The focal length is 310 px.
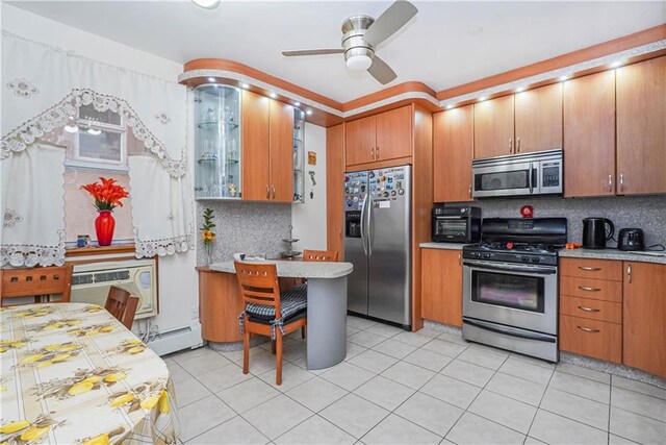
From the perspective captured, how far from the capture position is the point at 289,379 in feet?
8.02

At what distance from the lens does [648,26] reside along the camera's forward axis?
2.36m

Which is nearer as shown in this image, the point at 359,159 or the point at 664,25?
the point at 664,25

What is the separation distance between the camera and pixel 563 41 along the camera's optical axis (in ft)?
8.42

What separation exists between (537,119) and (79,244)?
425 cm

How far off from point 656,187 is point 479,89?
1747 millimetres

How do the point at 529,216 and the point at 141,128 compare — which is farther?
the point at 529,216

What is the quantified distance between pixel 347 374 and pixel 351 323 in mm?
1259

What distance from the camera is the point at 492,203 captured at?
362 cm

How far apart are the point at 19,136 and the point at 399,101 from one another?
3226 millimetres

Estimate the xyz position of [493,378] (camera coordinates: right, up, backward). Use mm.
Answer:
(1282, -1245, -2467)

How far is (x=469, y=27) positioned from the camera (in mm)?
2371

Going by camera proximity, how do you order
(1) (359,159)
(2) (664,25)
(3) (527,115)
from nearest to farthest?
(2) (664,25) → (3) (527,115) → (1) (359,159)

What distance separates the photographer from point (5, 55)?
206 cm

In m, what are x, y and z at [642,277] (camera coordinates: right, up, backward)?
(2.35, -0.42, -2.35)

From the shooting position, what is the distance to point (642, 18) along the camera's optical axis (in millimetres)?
2266

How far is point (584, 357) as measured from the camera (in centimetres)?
267

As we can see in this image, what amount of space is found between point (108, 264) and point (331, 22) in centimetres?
254

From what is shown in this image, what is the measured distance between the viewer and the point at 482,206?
3697 mm

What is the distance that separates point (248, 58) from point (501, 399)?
344 centimetres

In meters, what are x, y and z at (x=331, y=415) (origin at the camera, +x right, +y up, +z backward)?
(-0.01, -1.25, -2.01)

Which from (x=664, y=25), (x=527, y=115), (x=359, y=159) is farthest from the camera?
(x=359, y=159)

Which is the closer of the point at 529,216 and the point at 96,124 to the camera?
the point at 96,124
